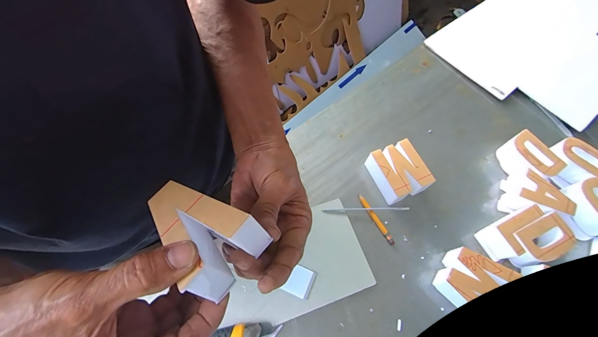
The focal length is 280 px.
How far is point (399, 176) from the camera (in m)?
0.445
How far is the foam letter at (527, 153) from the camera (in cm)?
49.0
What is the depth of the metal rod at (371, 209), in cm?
45.2
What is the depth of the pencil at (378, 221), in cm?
45.0
